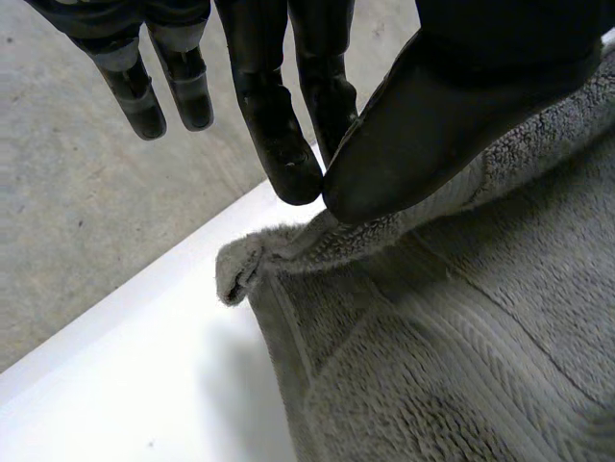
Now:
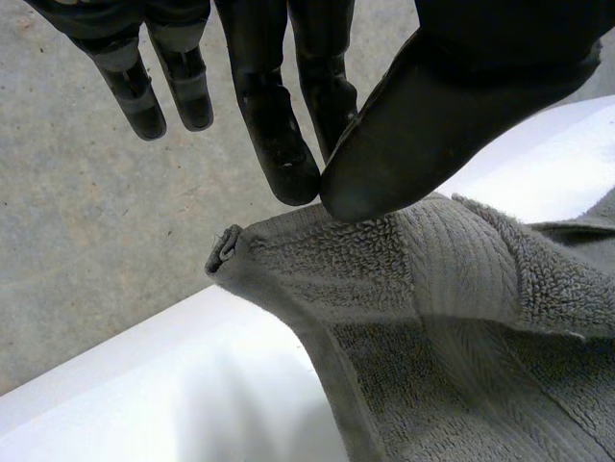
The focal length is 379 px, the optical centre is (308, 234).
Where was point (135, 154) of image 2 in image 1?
[19, 141]
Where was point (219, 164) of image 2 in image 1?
[123, 139]
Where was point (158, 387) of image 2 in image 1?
[74, 387]
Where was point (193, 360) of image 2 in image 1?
[114, 351]
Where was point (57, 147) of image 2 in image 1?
out of view
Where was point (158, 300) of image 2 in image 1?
[83, 298]
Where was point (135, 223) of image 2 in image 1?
[36, 219]
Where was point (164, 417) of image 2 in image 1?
[76, 417]
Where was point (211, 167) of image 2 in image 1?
[115, 145]
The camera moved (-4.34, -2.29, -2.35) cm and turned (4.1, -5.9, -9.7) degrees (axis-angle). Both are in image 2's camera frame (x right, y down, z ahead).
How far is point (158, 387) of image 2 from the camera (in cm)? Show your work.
Match in image 1: (74, 387)
Lens distortion: small
Without the rotation = (74, 387) rotated by (-4.1, 5.9, 9.7) degrees = (96, 372)
Parallax in x = 96 - 158 = -62 px
Pixels from centre = 96 - 308 = -212 px
Depth = (focal length * move right - pixels from centre * move ahead) / parallax = (379 * (-4.34) - (-212) * (-2.35)) / (-62) = (-1644.86 - 498.2) / (-62) = -2143.06 / (-62) = 34.6 cm
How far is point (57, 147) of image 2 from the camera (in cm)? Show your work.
Match in image 1: out of view, so can't triangulate
Depth by eye ≈ 48.5 cm
